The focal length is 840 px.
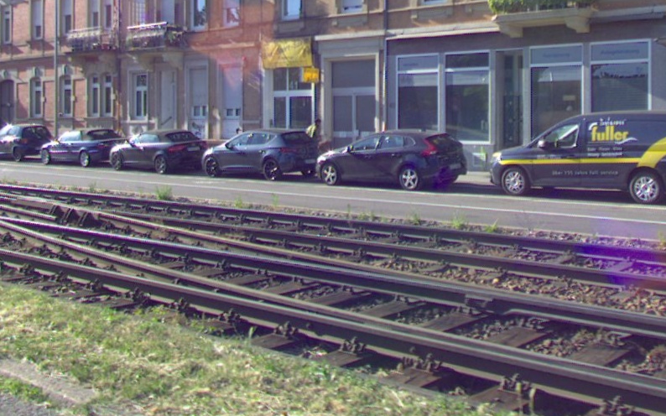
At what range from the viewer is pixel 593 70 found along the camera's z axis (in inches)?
885

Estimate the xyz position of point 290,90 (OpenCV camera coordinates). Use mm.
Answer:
(-1523, -4132, 29961)

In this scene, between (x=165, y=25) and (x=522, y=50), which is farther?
(x=165, y=25)

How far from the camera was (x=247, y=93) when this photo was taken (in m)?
31.4

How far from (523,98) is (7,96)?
29753mm

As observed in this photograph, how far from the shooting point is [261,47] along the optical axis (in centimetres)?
3027

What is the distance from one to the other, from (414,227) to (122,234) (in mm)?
3890

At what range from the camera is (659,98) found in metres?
21.3

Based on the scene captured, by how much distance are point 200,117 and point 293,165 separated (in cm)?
1082

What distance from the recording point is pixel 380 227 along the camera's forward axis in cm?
1130

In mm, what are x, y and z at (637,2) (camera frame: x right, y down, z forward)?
(7912, -5193, 21435)

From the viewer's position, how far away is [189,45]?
33359 millimetres

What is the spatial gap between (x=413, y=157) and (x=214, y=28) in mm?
14843

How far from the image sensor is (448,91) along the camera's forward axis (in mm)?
25468

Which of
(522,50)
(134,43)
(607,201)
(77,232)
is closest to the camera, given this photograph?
(77,232)

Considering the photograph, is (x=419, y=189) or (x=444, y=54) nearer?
(x=419, y=189)

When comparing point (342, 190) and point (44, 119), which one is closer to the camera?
point (342, 190)

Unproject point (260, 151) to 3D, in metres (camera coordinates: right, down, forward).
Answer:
(-2.13, -1.63, 24.51)

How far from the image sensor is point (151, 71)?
35.1 meters

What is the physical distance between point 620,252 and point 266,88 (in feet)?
74.2

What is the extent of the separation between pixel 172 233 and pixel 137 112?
2713 cm

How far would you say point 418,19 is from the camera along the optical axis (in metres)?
25.9

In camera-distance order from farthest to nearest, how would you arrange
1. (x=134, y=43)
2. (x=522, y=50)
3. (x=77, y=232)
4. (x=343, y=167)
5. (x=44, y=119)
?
(x=44, y=119) > (x=134, y=43) > (x=522, y=50) > (x=343, y=167) > (x=77, y=232)
